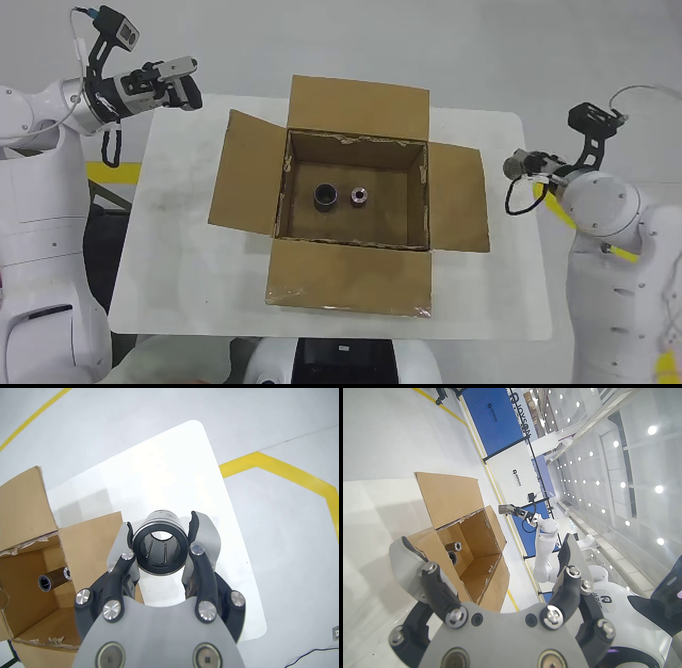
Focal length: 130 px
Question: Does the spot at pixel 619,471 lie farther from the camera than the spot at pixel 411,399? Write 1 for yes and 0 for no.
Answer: 1

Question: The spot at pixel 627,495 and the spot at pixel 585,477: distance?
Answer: The segment joining the spot at pixel 627,495 and the spot at pixel 585,477 has a length of 251 centimeters.

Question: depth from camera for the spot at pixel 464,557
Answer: From where the picture was taken, the spot at pixel 464,557 is about 57 centimeters away.

